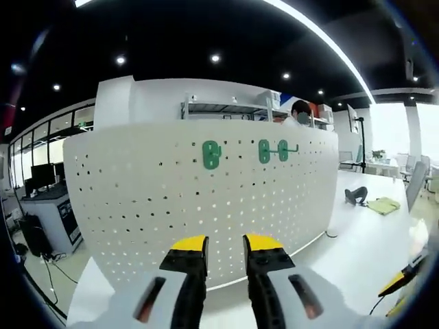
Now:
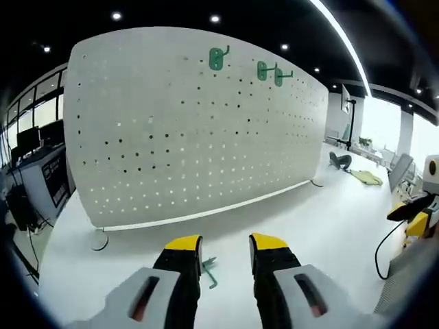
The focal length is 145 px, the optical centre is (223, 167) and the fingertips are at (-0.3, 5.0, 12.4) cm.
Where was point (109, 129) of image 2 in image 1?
[111, 207]
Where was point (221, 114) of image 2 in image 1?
[222, 203]
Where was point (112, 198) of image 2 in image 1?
[123, 262]
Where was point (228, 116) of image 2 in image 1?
[231, 202]
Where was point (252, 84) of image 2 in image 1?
[254, 171]
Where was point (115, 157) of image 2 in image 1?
[121, 230]
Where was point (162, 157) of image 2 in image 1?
[167, 233]
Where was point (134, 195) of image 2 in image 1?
[144, 261]
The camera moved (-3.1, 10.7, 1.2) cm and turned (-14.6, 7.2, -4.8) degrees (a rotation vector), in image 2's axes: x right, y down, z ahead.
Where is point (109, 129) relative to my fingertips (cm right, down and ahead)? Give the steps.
In image 1: (111, 207)
Lens distortion: too large to triangulate
Depth by eye ~ 16.5 cm
Right of the camera ~ -17.3 cm
Down from the camera ~ -5.8 cm
From the fingertips = (right, down, depth) - fingertips = (-17.3, -5.8, 16.5) - (-0.3, 5.0, 12.4) = (-17.0, -10.8, 4.1) cm
Between the fingers? no
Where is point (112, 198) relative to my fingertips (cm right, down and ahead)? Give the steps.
In image 1: (123, 262)
Lens distortion: too large to triangulate
Depth by eye ~ 20.1 cm
Right of the camera ~ -20.0 cm
Down from the camera ~ 5.5 cm
From the fingertips = (right, down, depth) - fingertips = (-20.0, 5.5, 20.1) - (-0.3, 5.0, 12.4) = (-19.7, 0.5, 7.7) cm
Between the fingers? no
